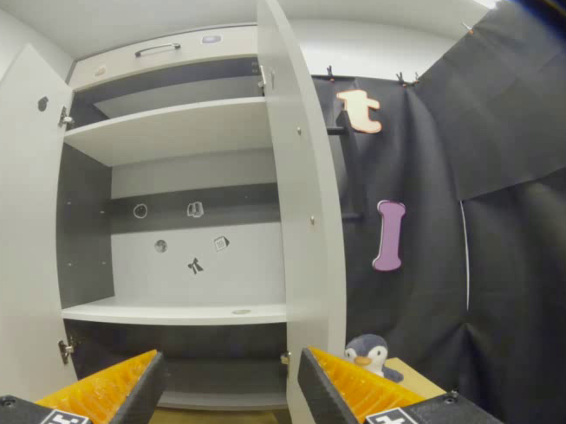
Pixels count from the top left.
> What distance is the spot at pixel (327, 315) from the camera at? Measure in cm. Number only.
20.8
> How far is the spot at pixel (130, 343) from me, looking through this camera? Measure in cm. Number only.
69.0
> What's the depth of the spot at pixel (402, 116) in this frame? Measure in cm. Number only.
110.9
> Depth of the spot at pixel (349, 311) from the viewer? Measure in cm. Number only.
99.8
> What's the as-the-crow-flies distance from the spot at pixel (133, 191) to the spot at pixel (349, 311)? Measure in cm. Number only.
91.4
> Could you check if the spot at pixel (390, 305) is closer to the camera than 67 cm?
Nope
